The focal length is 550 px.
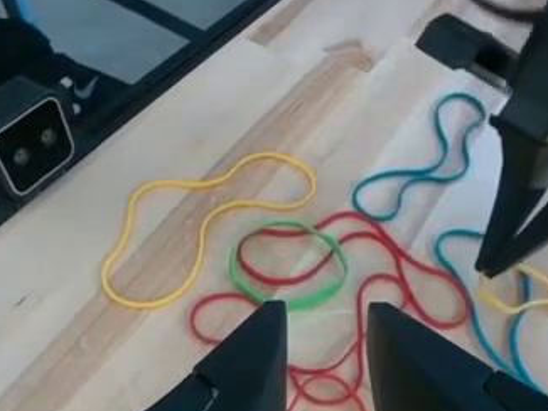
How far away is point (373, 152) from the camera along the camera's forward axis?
0.352 meters

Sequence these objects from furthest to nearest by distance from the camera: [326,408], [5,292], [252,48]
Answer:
1. [252,48]
2. [5,292]
3. [326,408]

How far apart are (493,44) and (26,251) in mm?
251

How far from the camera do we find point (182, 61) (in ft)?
1.269

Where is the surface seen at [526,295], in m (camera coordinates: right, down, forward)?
(0.139, 0.050, 0.296)

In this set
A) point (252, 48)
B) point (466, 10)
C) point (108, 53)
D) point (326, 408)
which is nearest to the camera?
point (326, 408)

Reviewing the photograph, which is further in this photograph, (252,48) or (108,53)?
(108,53)

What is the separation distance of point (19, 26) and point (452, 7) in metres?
0.482

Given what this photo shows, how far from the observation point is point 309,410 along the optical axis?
0.246 metres

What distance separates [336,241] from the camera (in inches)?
12.05

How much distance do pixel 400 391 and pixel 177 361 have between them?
0.188 metres

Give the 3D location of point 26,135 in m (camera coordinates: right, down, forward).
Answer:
(-0.123, -0.034, 0.277)

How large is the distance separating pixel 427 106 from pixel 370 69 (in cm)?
5.1

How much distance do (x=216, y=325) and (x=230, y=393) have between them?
0.205 meters

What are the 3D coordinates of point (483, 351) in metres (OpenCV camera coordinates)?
(0.107, 0.074, 0.273)

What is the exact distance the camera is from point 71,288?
0.896 feet

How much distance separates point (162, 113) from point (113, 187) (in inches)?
2.59

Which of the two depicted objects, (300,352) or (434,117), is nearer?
(300,352)

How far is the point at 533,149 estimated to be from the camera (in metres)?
0.243

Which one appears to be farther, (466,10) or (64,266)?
(466,10)

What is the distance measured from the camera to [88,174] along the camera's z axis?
0.319 meters

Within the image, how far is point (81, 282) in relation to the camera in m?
0.276

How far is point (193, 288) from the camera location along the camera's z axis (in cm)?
28.0
